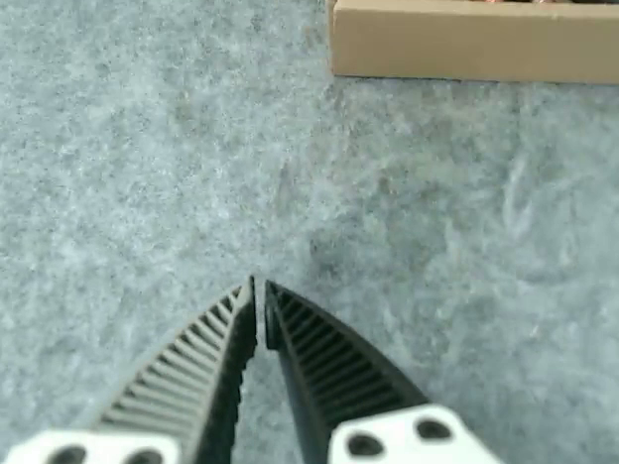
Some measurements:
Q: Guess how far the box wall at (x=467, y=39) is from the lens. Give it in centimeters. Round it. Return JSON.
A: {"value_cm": 17}
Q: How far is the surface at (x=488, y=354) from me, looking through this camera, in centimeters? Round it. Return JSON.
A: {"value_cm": 15}
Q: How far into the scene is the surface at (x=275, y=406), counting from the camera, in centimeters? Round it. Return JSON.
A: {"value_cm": 14}
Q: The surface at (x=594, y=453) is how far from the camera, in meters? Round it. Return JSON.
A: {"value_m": 0.14}
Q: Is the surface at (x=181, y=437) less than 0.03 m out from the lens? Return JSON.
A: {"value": false}
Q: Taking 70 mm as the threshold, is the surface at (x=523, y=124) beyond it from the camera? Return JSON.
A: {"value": true}
